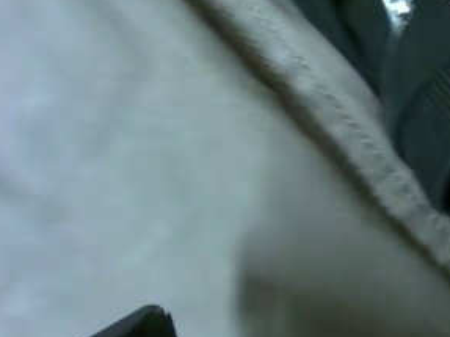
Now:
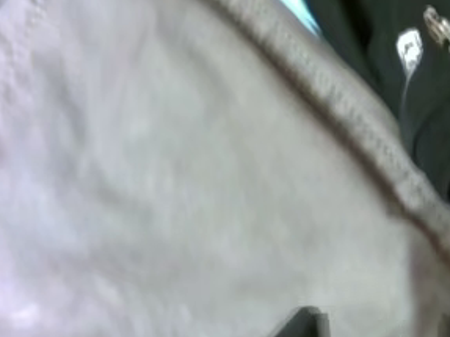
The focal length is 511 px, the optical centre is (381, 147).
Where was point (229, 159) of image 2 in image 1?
[157, 145]
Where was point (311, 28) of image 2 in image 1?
out of view
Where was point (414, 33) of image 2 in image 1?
out of view
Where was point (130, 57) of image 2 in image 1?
[31, 8]
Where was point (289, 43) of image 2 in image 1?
out of view
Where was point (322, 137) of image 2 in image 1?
[278, 119]
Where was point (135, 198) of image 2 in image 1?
[38, 192]
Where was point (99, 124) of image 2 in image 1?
out of view
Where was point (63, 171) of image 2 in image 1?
out of view
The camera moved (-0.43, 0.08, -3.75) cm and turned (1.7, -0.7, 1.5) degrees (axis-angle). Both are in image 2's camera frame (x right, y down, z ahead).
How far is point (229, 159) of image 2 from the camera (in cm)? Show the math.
Same point in image 1: (157, 145)
Lens distortion: small
Corrected for the turn = (157, 145) rotated by (-1.7, 0.7, -1.5) degrees = (165, 166)
Disparity in x = 165 − 229 = -64 px
Pixels from centre = 165 − 381 = -216 px
Depth = (focal length × move right − pixels from centre × move ahead) ÷ disparity = (511 × (-0.43) − (-216) × (-3.75)) ÷ (-64) = (-219.73 − 810) ÷ (-64) = -1029.73 ÷ (-64) = 16.1 cm
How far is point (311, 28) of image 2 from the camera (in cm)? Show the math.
Same point in image 1: out of view, so can't triangulate
Depth by eye ≈ 15.9 cm
